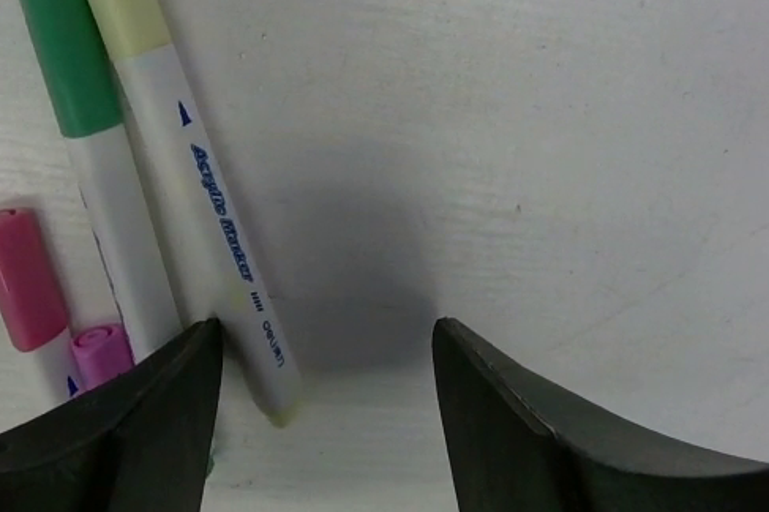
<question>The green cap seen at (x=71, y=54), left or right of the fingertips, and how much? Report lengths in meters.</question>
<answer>Left 0.049 m.</answer>
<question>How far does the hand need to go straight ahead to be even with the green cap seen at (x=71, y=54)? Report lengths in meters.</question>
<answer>Around 0.021 m.</answer>
